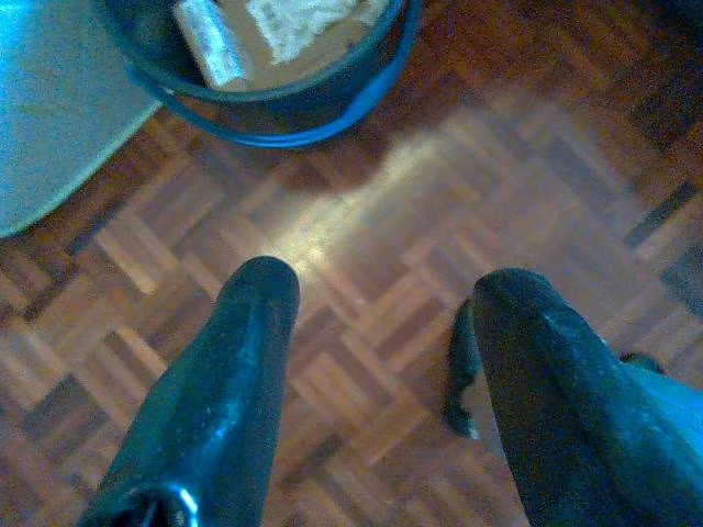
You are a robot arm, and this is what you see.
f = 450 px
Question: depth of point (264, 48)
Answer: 44.3 centimeters

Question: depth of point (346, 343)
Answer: 62.0 centimeters

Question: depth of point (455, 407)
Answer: 60.2 centimeters

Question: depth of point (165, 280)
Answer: 63.0 centimeters

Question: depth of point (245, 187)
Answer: 62.2 centimeters

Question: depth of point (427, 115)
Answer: 60.9 centimeters

